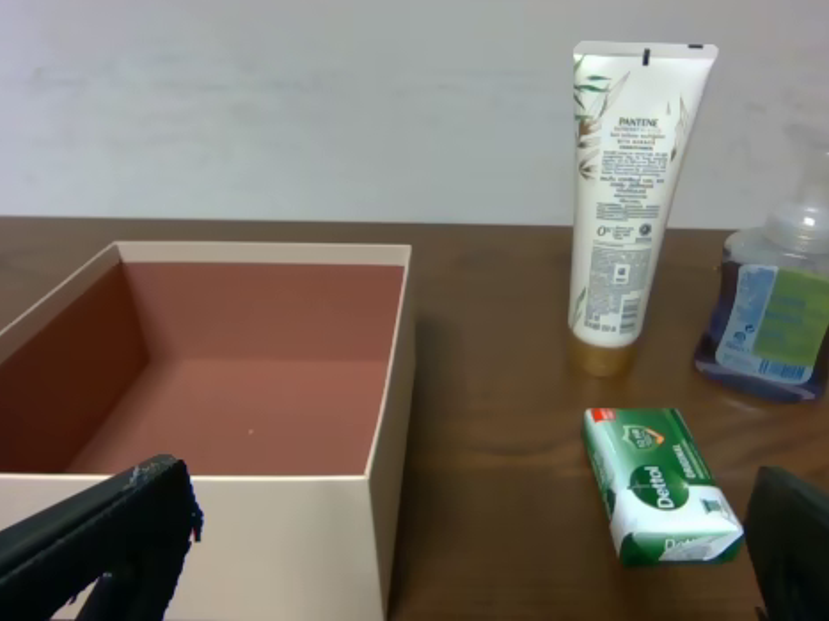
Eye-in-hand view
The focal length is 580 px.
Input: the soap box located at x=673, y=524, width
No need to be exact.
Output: about 6 centimetres
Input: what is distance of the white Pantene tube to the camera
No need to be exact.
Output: about 31 centimetres
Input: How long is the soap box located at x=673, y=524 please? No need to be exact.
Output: about 8 centimetres
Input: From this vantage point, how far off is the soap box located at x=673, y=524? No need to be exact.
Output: about 26 centimetres
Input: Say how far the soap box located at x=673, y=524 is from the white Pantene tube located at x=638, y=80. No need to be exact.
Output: about 23 centimetres
